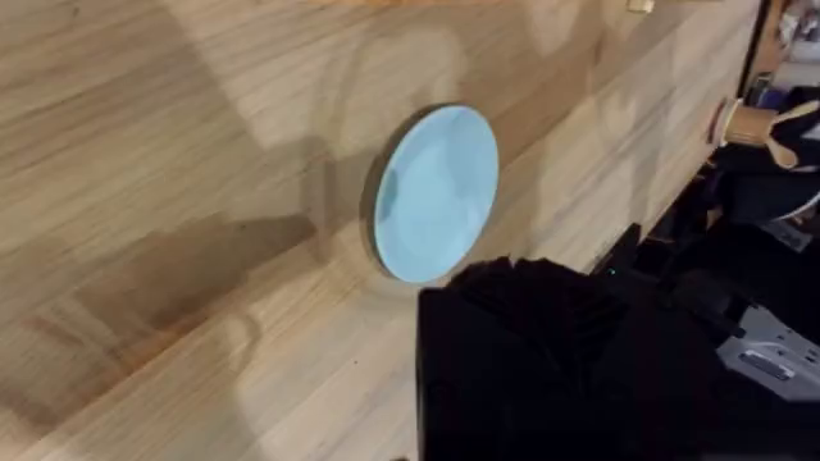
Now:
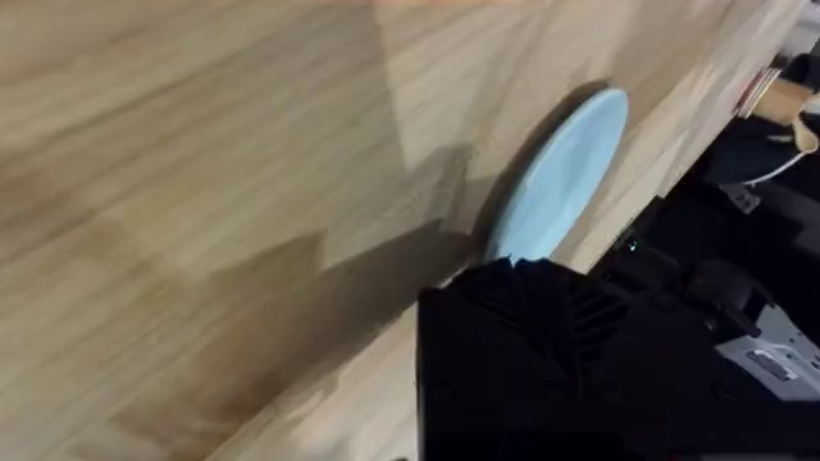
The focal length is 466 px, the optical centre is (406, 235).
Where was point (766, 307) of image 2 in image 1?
[749, 309]
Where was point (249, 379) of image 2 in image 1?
[173, 297]
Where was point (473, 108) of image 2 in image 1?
[312, 116]
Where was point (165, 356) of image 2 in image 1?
[105, 257]
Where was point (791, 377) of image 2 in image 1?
[789, 375]
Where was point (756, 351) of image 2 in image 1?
[747, 352]
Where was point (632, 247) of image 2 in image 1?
[613, 271]
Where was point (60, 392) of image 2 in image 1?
[42, 262]
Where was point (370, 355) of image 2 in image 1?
[289, 312]
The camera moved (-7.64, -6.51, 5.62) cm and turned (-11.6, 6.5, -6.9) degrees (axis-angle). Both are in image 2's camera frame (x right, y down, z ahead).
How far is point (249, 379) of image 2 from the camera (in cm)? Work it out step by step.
Same point in image 1: (173, 297)
Lens distortion: small
With the camera's turn undone = (173, 297) rotated by (11.6, -6.5, 6.9) degrees = (102, 170)
Parallax in y = 170 − 379 = -209 px
Pixels from centre = 170 − 235 = -65 px
Depth = (focal length × move down − pixels from centre × move ahead) ÷ parallax = (466 × (-6.51) − (-65) × 5.62) ÷ (-209) = (-3033.66 − (-365.3)) ÷ (-209) = -2668.36 ÷ (-209) = 12.8 cm
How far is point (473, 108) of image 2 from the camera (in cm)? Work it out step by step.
Same point in image 1: (312, 116)
Lens distortion: small
With the camera's turn undone = (312, 116) rotated by (11.6, -6.5, 6.9) degrees = (268, -12)
Parallax in x = 268 − 473 = -205 px
Pixels from centre = 268 − 406 = -138 px
Depth = (focal length × move right − pixels from centre × move ahead) ÷ parallax = (466 × (-7.64) − (-138) × 5.62) ÷ (-205) = (-3560.24 − (-775.56)) ÷ (-205) = -2784.68 ÷ (-205) = 13.6 cm
